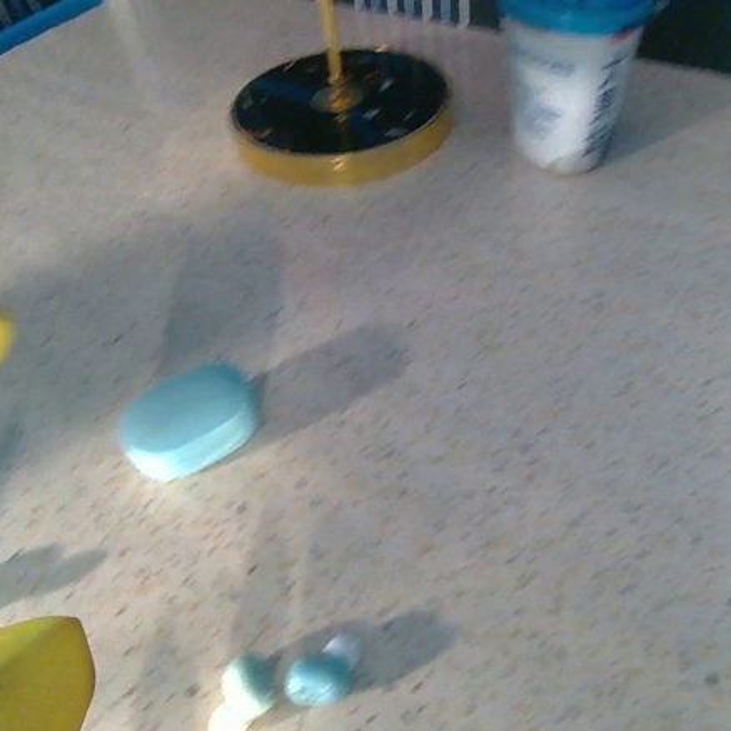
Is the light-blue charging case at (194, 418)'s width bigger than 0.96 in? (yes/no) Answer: Yes.
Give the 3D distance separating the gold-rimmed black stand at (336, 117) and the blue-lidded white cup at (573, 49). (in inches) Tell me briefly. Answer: I'd say 6.5 in.
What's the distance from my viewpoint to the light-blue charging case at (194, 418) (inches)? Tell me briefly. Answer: That's 10.9 in.
